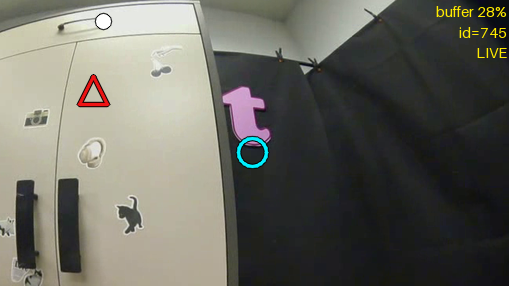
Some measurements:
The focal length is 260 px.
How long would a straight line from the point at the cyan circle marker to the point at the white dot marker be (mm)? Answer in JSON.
{"answer_mm": 690}
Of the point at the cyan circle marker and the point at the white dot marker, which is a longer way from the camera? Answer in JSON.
{"answer": "point at the cyan circle marker"}
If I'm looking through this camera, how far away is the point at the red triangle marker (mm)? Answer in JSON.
{"answer_mm": 351}
